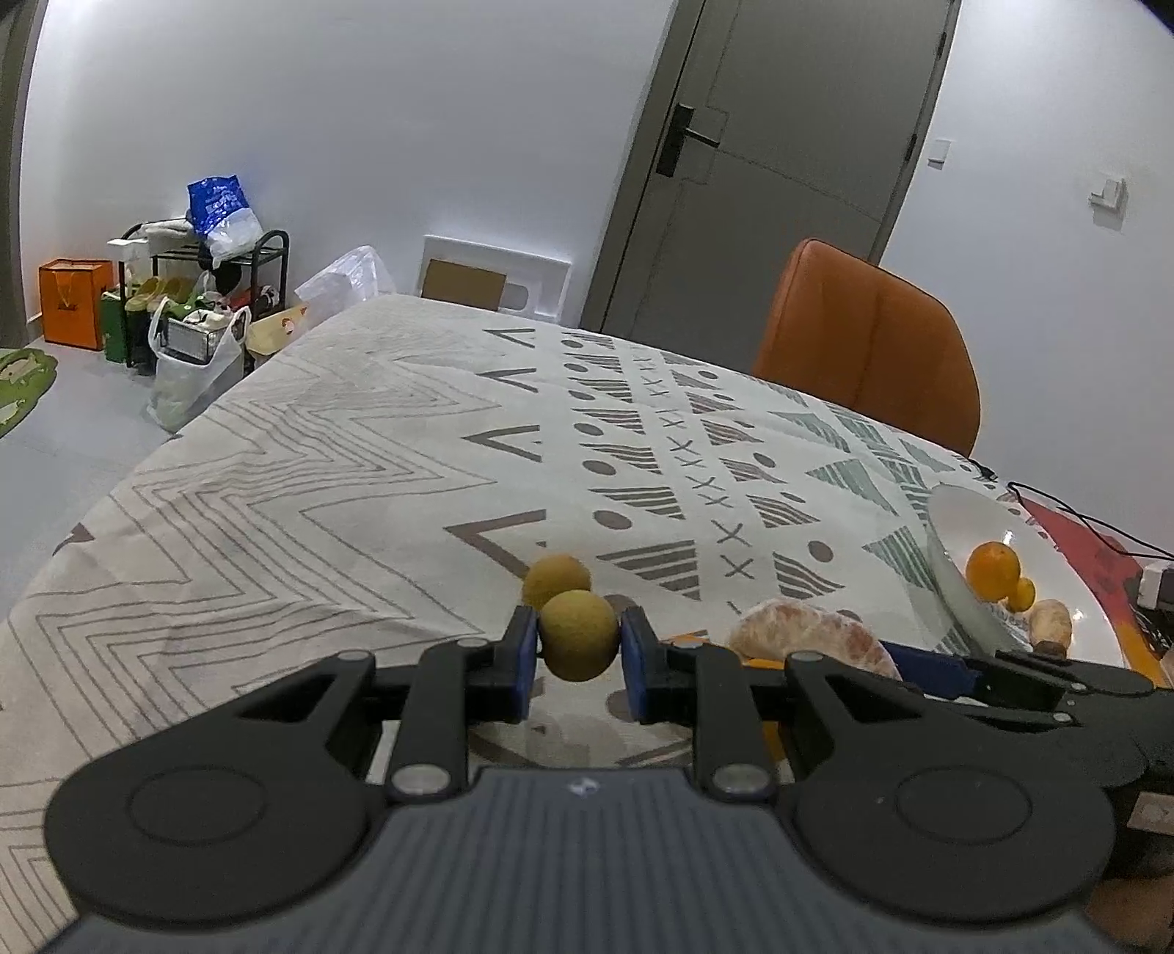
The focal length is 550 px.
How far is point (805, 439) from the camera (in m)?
0.41
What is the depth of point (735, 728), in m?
0.07
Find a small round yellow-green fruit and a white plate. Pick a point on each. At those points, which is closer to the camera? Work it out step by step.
Small round yellow-green fruit: pixel (577, 624), depth ≈ 13.4 cm
White plate: pixel (963, 518), depth ≈ 33.1 cm
Comparison: 13.4 < 33.1
Closer to the camera: small round yellow-green fruit
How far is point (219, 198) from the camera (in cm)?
121.5
